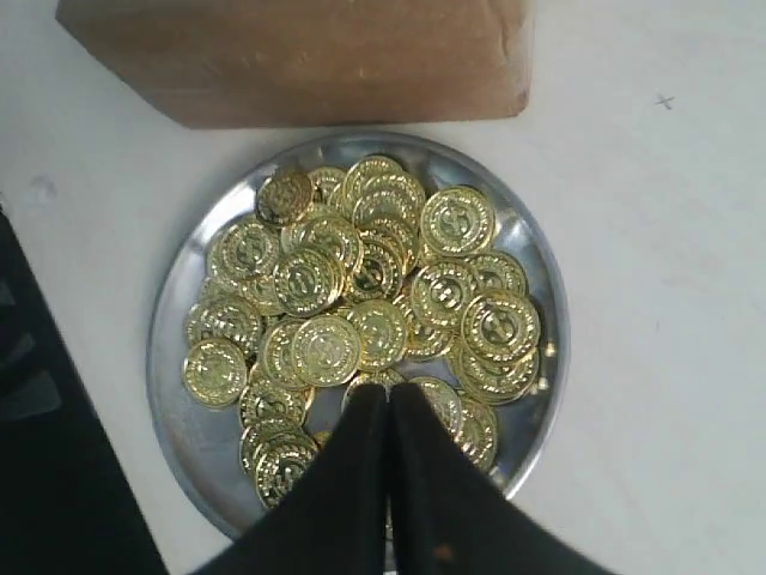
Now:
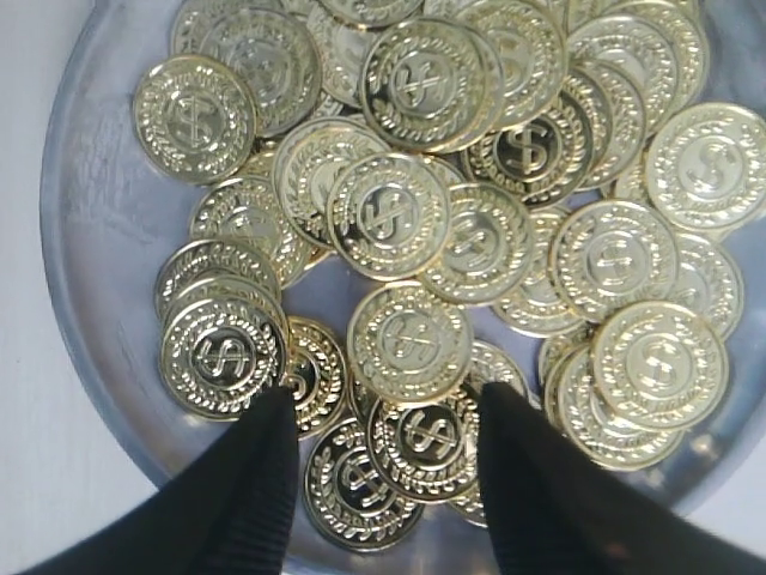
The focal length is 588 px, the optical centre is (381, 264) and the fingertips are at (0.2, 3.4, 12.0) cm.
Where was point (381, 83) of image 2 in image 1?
[285, 295]
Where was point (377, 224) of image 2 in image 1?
[322, 358]
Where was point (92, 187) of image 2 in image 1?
[186, 436]
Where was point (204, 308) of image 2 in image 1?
[267, 459]
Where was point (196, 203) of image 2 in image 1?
[238, 411]
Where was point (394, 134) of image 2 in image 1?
[305, 312]
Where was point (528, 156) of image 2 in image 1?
[371, 277]
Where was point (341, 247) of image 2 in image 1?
[313, 382]
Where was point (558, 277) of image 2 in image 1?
[426, 321]
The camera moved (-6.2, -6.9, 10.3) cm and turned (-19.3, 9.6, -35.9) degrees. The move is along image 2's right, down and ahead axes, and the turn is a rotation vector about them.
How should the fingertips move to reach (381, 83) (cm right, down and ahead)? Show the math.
In image 1: (285, 295)
Lens distortion: small
Without the rotation = (285, 295) rotated by (19.3, -9.6, 35.9) degrees = (242, -1)
Parallax in x = 242 - 381 = -139 px
Pixels from centre = 242 - 381 = -139 px
Depth = (focal length * move right - pixels from centre * move ahead) / parallax = (588 * (-6.2) - (-139) * 10.3) / (-139) = (-3645.6 - (-1431.7)) / (-139) = -2213.9 / (-139) = 15.9 cm
Right of the camera = (x - centre x) * depth / focal length = (381 - 381) * 15.9 / 588 = 0.0 cm
Down from the camera = (y - centre y) * depth / focal length = (83 - 264) * 15.9 / 588 = -4.9 cm
Offset = (right, down, depth) - fingertips = (0.0, -4.9, 15.9) - (0.2, 3.4, 12.0) = (-0.2, -8.3, 3.9) cm
Would closing now pinch that exact spot? no
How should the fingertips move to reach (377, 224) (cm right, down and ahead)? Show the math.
In image 1: (322, 358)
Lens distortion: small
Without the rotation = (322, 358) rotated by (19.3, -9.6, 35.9) degrees = (240, 83)
Parallax in y = 83 - 224 = -141 px
Pixels from centre = 83 - 264 = -181 px
Depth = (focal length * move down - pixels from centre * move ahead) / parallax = (588 * (-6.9) - (-181) * 10.3) / (-141) = (-4057.2 - (-1864.3)) / (-141) = -2192.9 / (-141) = 15.6 cm
Right of the camera = (x - centre x) * depth / focal length = (377 - 381) * 15.6 / 588 = -0.1 cm
Down from the camera = (y - centre y) * depth / focal length = (224 - 264) * 15.6 / 588 = -1.1 cm
Offset = (right, down, depth) - fingertips = (-0.1, -1.1, 15.6) - (0.2, 3.4, 12.0) = (-0.3, -4.5, 3.6) cm
Would closing now pinch that exact spot? no
